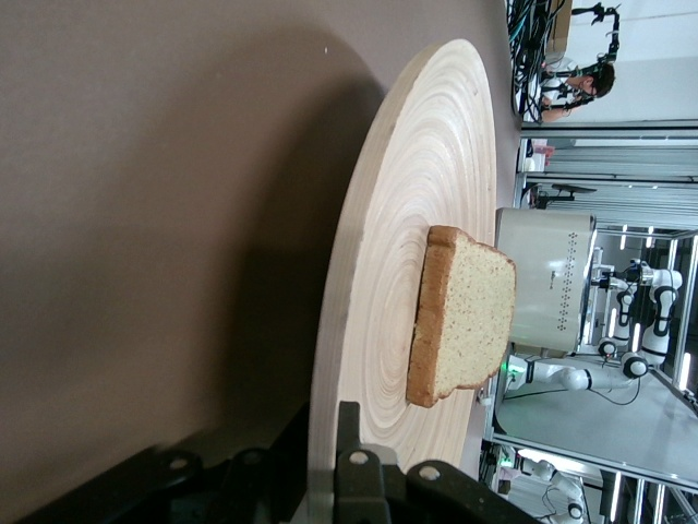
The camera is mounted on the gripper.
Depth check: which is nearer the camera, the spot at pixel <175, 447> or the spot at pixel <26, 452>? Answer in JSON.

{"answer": "spot at pixel <26, 452>"}

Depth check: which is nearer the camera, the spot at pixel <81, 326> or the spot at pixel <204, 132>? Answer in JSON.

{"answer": "spot at pixel <81, 326>"}

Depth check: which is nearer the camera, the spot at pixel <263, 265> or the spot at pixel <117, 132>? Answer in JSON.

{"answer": "spot at pixel <117, 132>"}

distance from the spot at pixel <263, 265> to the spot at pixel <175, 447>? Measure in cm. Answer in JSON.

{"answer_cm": 6.6}

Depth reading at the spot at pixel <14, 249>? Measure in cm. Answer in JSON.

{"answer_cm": 8.3}

